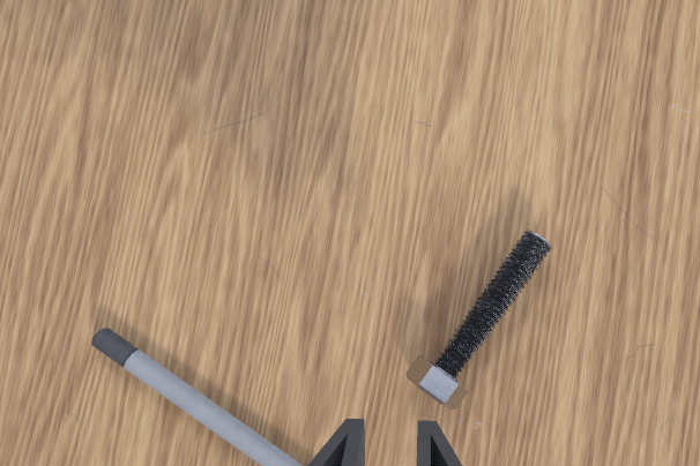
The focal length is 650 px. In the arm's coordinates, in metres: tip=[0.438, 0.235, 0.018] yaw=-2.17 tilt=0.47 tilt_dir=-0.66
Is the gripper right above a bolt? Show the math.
Bolt: pixel (479, 322)
Going straight down, the gripper lands at: (393, 410)
Error right in the picture ~ 0.030 m
Error up in the picture ~ 0.033 m
Picture right, in the arm's axes = (cos(yaw), sin(yaw)) = (cos(-2.17), sin(-2.17)) = (-0.564, -0.826)
Picture up, in the arm's axes = (-sin(yaw), cos(yaw)) = (0.826, -0.564)
Move = error right * picture right + error up * picture up = 0.030 * (-0.564, -0.826) + 0.033 * (0.826, -0.564) = (0.010, -0.043) m
Goal = tip + move = (0.438, 0.235) + (0.010, -0.043) = (0.448, 0.192) m
Distance to move = sqrt(0.010**2 + (-0.043)**2) = 0.044 m
Lined up (within 0.02 m)? 0.044 >= 0.02, so no
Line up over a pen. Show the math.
Pen: pixel (232, 429)
Going straight down, the gripper lands at: (393, 410)
Error right in the picture ~ -0.055 m
Error up in the picture ~ -0.007 m
Picture right, in the arm's axes = (cos(yaw), sin(yaw)) = (cos(-2.17), sin(-2.17)) = (-0.564, -0.826)
Picture up, in the arm's axes = (-sin(yaw), cos(yaw)) = (0.826, -0.564)
Move = error right * picture right + error up * picture up = -0.055 * (-0.564, -0.826) + (-0.007) * (0.826, -0.564) = (0.025, 0.049) m
Goal = tip + move = (0.438, 0.235) + (0.025, 0.049) = (0.463, 0.284) m
Distance to move = sqrt(0.025**2 + 0.049**2) = 0.055 m
Already lined up (within 0.02 m)? 0.055 >= 0.02, so no
